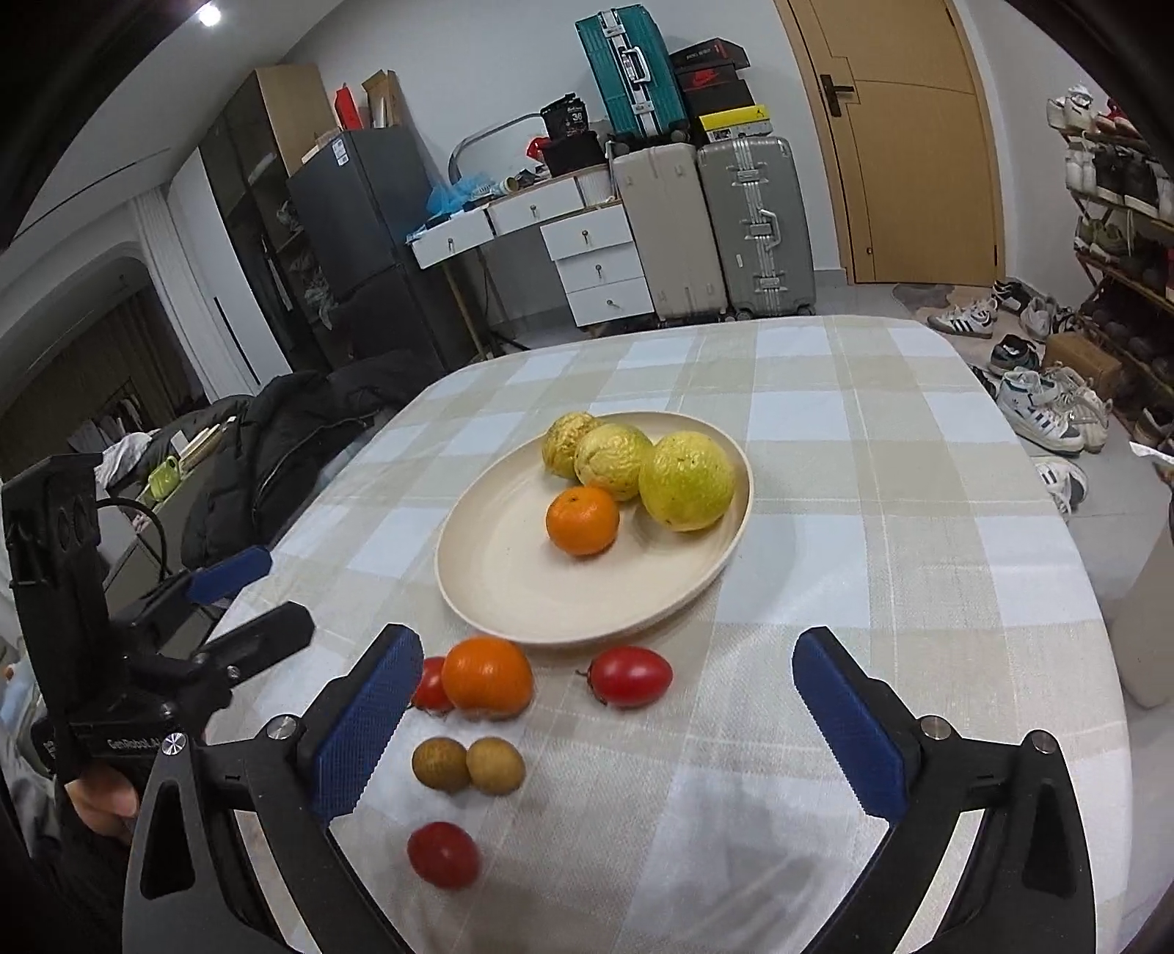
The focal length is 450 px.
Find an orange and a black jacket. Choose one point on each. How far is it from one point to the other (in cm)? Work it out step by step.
Orange: pixel (582, 519), depth: about 28.6 cm
Black jacket: pixel (294, 441), depth: about 79.5 cm
Offset in the image plane: about 67.8 cm
Depth offset = 79.5 - 28.6 = 50.9 cm
Straight-line distance = sqrt(offset in the image plane^2 + depth offset^2) = sqrt(67.8^2 + 50.9^2) = 84.8 cm
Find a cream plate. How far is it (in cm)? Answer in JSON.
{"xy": [514, 580], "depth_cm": 30.8}
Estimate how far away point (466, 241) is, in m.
2.091
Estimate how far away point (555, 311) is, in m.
2.989
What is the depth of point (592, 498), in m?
0.292
